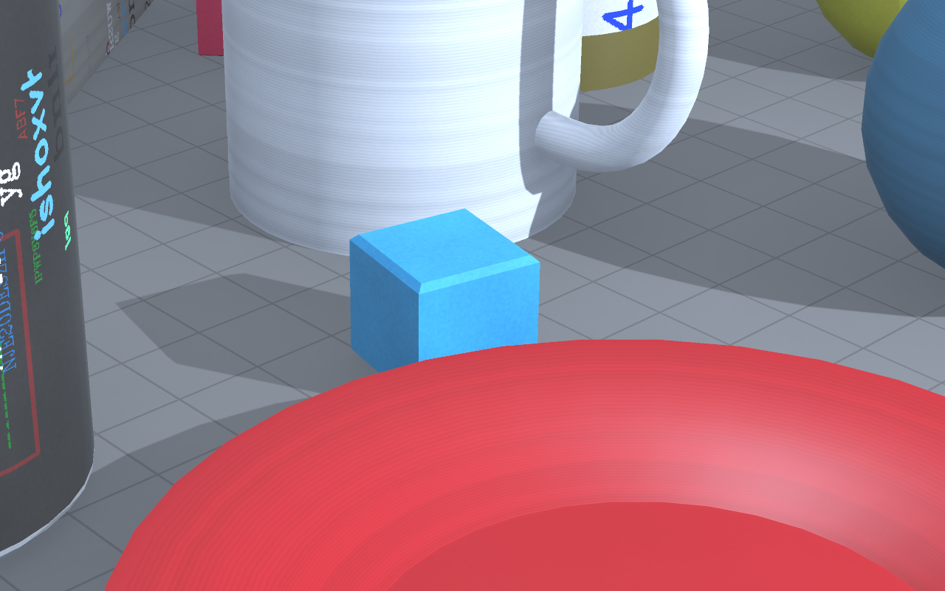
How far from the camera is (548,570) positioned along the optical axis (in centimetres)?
34.0

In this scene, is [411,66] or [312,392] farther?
[411,66]

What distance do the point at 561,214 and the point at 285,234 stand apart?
0.062 m

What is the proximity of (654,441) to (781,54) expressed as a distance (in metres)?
0.221

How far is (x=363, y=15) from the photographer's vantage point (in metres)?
0.424

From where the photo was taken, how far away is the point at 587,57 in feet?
1.745

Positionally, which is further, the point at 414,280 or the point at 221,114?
the point at 221,114

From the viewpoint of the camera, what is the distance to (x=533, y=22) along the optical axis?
0.436 meters

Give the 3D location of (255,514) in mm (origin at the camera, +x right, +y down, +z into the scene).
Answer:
(-35, 35, 338)

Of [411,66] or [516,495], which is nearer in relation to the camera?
[516,495]

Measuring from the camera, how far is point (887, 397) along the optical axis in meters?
0.370

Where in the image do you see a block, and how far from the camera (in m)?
(439, 290), 0.383 m

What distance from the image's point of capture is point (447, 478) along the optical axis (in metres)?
0.356

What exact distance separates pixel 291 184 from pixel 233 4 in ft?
0.131

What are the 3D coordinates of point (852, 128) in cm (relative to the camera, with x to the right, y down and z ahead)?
(9.3, -4.1, 51.7)

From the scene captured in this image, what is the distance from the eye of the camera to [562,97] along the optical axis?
1.490 ft

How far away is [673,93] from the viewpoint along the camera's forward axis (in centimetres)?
42.5

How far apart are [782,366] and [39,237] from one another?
0.135 meters
